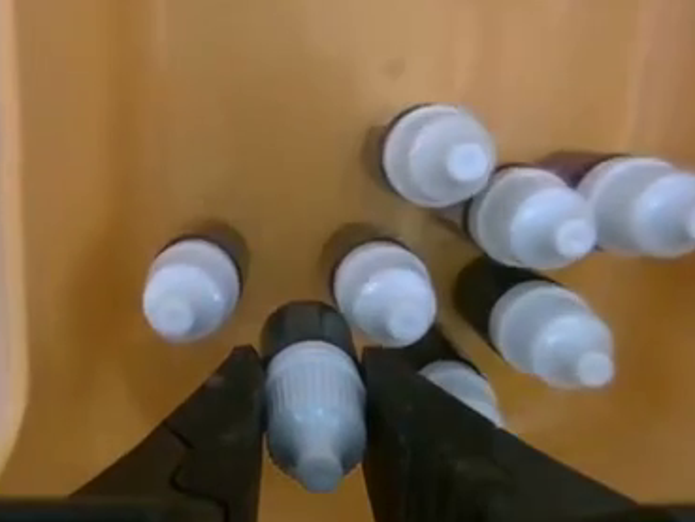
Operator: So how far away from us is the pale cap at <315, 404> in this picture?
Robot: 3.5 inches
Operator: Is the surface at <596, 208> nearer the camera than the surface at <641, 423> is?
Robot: Yep
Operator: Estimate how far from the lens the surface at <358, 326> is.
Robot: 4.6 inches
